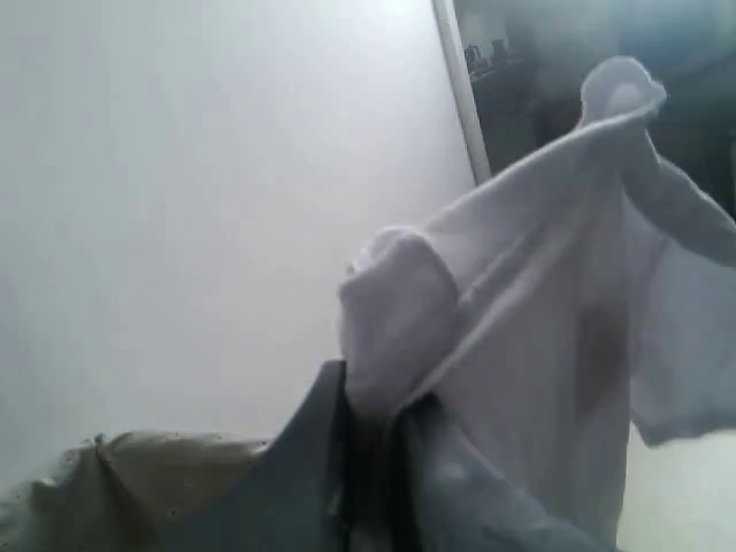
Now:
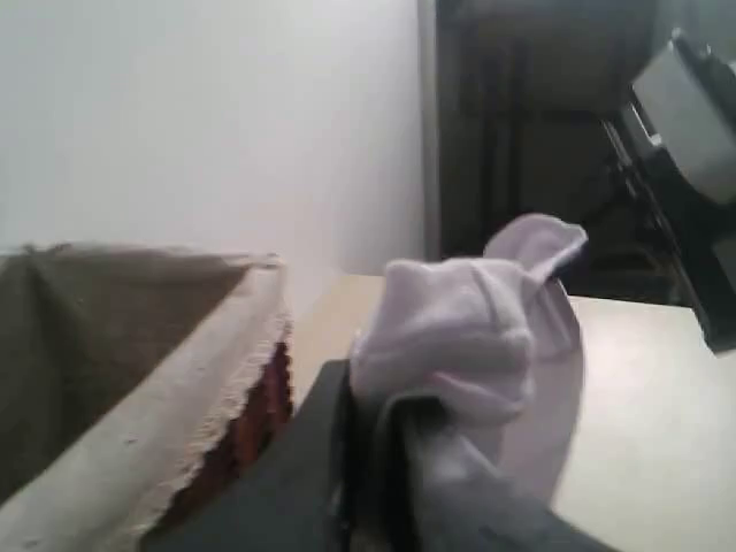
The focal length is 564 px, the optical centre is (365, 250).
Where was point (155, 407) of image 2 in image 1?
out of view
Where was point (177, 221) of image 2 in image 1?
[238, 384]
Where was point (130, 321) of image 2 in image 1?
[177, 504]
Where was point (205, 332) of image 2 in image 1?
hidden
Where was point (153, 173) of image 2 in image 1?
[212, 345]
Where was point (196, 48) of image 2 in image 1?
[245, 229]
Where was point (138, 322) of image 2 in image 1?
[184, 505]
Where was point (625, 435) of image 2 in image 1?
out of view
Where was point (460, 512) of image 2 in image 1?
on the gripper
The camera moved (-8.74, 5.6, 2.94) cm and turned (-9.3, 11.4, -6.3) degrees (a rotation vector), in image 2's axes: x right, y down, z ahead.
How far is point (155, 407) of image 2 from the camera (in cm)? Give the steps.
Match in image 1: out of view, so can't triangulate
Estimated depth ≈ 26.3 cm
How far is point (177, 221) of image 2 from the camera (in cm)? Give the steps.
Match in image 1: (238, 384)
Lens distortion: small
With the camera's turn undone = (238, 384) rotated by (9.3, -11.4, 6.3) degrees = (108, 274)
Disparity in x = 108 − 177 = -69 px
Pixels from centre = 108 − 365 = -257 px
Depth = (focal length × move right − pixels from centre × move ahead) ÷ disparity = (564 × (-8.74) − (-257) × 2.94) ÷ (-69) = (-4929.36 − (-755.58)) ÷ (-69) = -4173.78 ÷ (-69) = 60.5 cm
